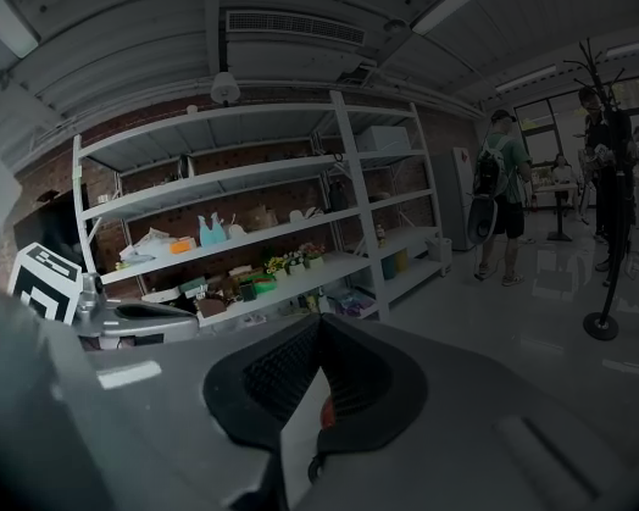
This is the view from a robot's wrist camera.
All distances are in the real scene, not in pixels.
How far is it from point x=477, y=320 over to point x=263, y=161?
2.22 m
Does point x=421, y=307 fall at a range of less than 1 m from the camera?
no
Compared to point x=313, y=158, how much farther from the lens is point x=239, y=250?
0.50 m
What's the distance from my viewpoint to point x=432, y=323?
1.26 m
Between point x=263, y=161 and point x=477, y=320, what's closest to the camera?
point x=477, y=320
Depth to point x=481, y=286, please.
1.41 m
